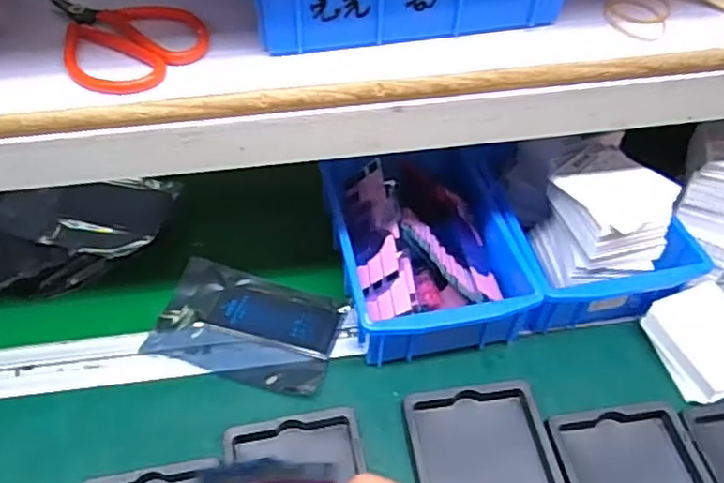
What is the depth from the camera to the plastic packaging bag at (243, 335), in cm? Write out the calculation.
Opposite edges: (166, 305), (330, 357)
True size parallel to the image plane ≈ 13.8 cm
Size in pixels = √((330 - 166)² + (357 - 305)²) = 172 px
Focal length ≈ 640 px
Distance from the camera = focal length · true size / size in pixels = 640 · 13.8 / 172 = 51.3 cm
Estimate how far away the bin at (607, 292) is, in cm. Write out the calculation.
Opposite edges: (469, 148), (711, 270)
True size parallel to the image plane ≈ 22.1 cm
Size in pixels = √((711 - 469)² + (270 - 148)²) = 271 px
Distance from the camera = focal length · true size / size in pixels = 640 · 22.1 / 271 = 52.2 cm
